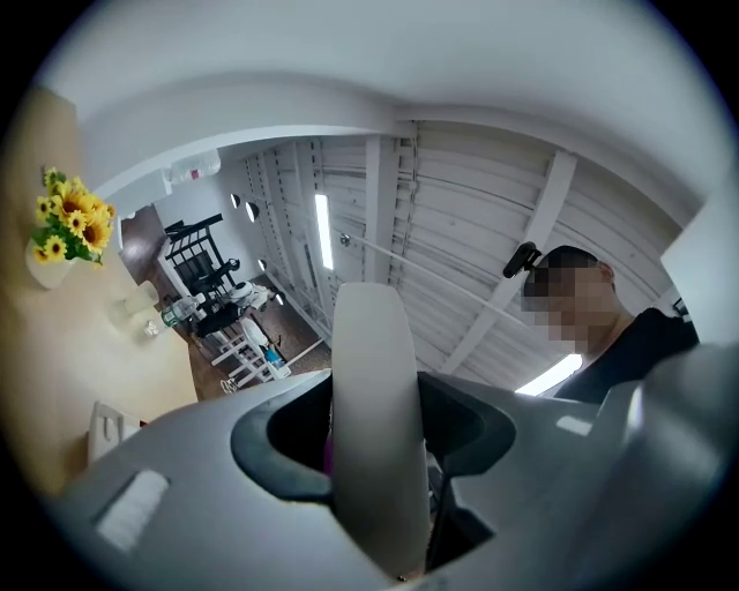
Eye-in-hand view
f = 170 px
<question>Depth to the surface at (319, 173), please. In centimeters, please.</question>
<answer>281 cm.</answer>
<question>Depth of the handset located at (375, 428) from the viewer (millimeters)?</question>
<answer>71 mm.</answer>
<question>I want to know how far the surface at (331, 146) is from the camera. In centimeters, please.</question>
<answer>229 cm.</answer>
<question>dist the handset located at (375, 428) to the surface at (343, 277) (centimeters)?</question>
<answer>382 cm.</answer>
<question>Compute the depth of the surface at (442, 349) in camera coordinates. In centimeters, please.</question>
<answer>278 cm.</answer>
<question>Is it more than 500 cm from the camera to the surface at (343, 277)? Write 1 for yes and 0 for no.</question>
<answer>0</answer>
